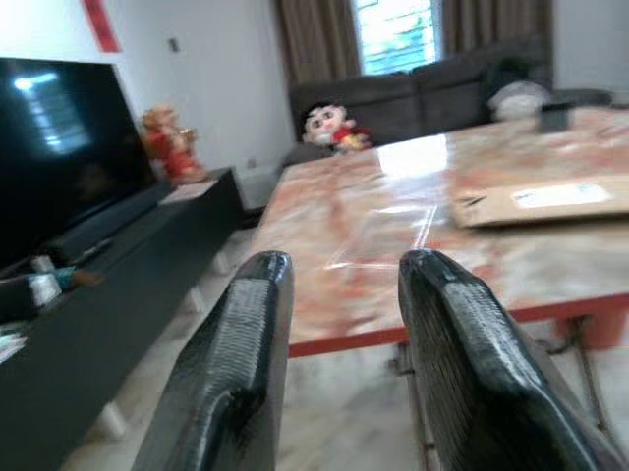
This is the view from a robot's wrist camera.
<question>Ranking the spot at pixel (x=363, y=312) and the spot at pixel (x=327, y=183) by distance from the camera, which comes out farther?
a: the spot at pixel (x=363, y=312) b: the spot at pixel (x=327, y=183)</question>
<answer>b</answer>
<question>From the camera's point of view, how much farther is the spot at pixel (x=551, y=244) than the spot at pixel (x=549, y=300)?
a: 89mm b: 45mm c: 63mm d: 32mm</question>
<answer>a</answer>
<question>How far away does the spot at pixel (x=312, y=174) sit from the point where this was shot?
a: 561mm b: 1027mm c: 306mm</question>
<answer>b</answer>
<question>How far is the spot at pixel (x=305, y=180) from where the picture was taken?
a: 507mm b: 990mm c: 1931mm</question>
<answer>b</answer>
